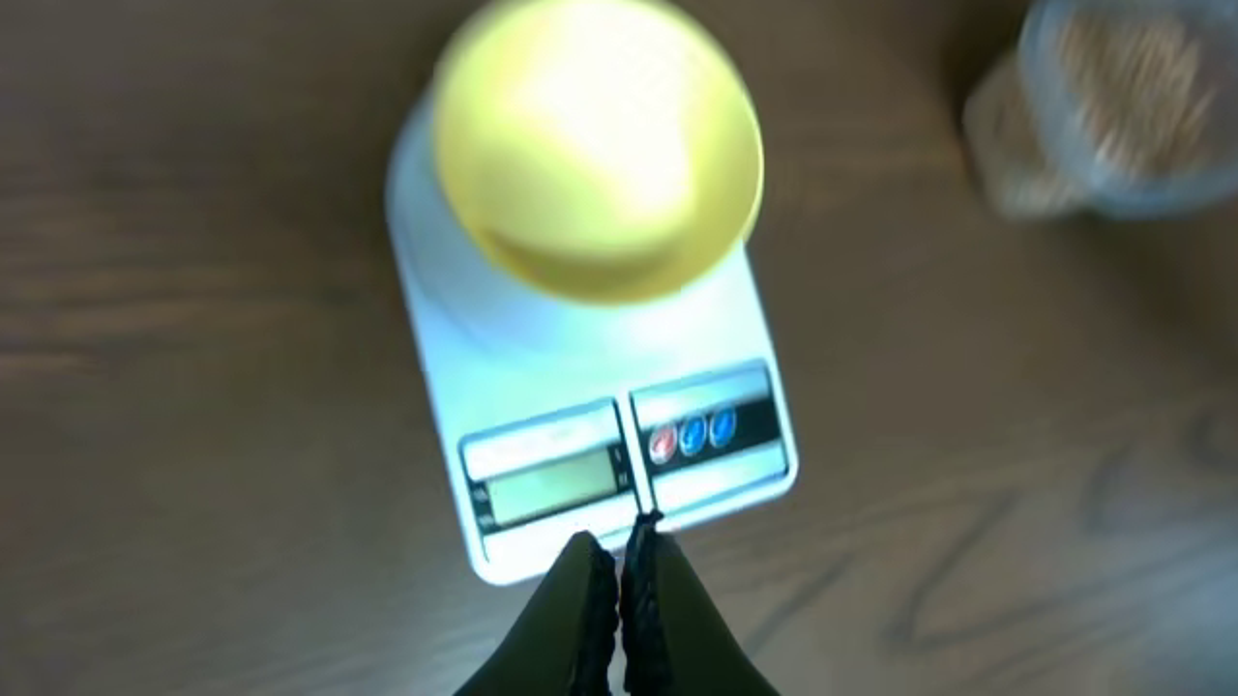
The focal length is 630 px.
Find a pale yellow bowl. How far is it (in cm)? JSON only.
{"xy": [594, 149], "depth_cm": 26.1}
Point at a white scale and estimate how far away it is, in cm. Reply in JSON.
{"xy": [579, 474], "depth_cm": 26.3}
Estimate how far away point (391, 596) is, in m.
0.25
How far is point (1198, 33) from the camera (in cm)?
35.3
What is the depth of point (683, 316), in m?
0.28
